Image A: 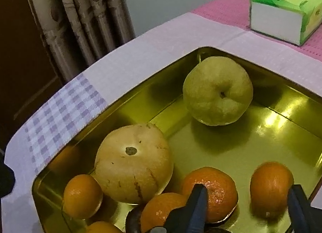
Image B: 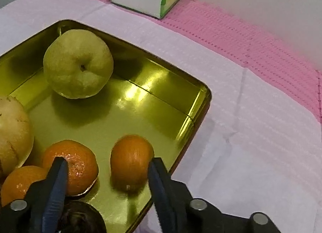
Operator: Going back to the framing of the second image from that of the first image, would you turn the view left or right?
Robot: right
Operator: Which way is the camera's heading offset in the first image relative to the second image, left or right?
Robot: left
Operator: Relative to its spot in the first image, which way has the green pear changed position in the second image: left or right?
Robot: left
